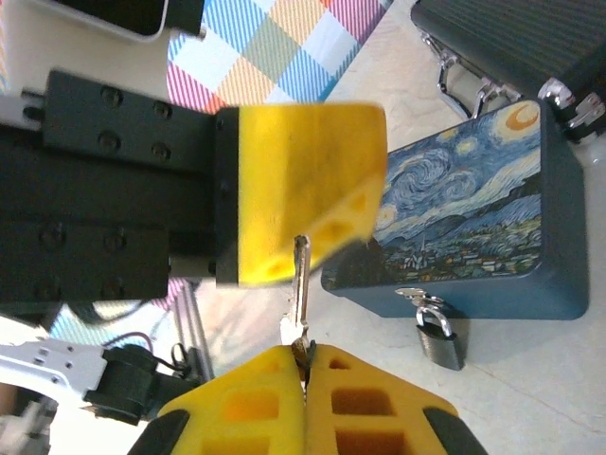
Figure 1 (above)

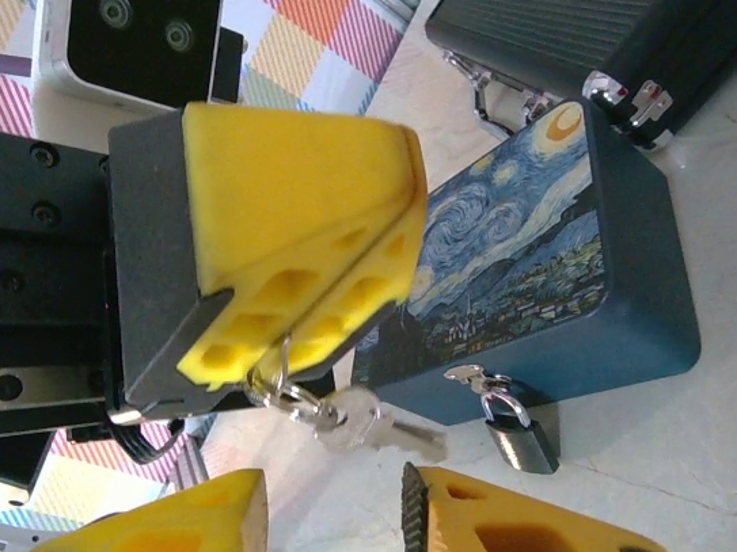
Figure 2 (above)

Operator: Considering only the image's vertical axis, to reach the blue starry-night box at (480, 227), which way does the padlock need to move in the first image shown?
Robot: up
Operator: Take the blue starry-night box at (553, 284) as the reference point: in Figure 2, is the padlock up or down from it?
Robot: down
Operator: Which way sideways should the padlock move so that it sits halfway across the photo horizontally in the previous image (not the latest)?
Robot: left
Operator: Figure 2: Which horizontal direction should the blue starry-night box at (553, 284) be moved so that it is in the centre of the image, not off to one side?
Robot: left
